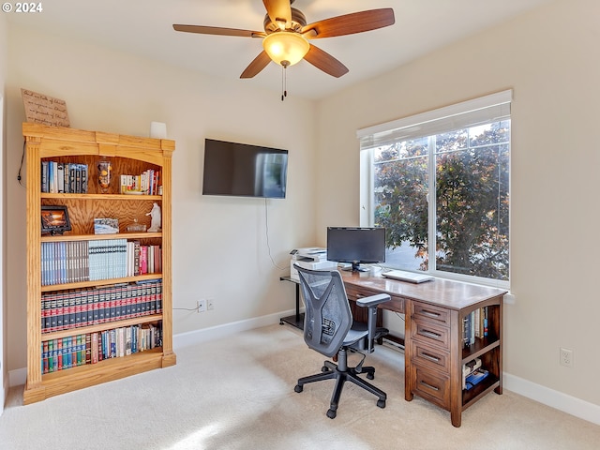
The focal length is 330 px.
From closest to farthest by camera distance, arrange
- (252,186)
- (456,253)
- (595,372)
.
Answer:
(595,372), (456,253), (252,186)

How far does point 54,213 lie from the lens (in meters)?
2.48

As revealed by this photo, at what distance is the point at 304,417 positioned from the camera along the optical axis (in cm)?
209

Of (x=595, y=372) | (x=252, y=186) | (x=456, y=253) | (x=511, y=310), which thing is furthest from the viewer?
(x=252, y=186)

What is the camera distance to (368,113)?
3.43 m

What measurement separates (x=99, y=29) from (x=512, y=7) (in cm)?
293

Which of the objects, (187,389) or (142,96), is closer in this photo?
(187,389)

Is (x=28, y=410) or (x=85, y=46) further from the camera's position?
(x=85, y=46)

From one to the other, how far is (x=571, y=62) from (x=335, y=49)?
162cm

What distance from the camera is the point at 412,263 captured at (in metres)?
3.18

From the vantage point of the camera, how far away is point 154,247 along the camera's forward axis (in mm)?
2859

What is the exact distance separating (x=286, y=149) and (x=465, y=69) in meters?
1.95

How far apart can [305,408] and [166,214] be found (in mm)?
1823

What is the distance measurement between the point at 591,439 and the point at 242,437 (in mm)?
1976

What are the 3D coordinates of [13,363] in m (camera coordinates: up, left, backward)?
(-1.03, 2.12, -2.47)

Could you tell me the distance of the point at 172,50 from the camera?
9.21 feet

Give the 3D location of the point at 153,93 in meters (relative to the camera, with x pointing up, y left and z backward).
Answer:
(1.19, 1.33, -3.01)

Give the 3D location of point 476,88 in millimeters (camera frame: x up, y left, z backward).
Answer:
(1052, -1363, -2564)

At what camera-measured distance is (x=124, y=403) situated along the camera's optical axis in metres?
2.24

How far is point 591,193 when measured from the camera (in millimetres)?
2035

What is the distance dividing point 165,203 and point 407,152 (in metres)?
2.28

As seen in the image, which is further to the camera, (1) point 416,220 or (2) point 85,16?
(1) point 416,220

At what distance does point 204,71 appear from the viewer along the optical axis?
3227 mm
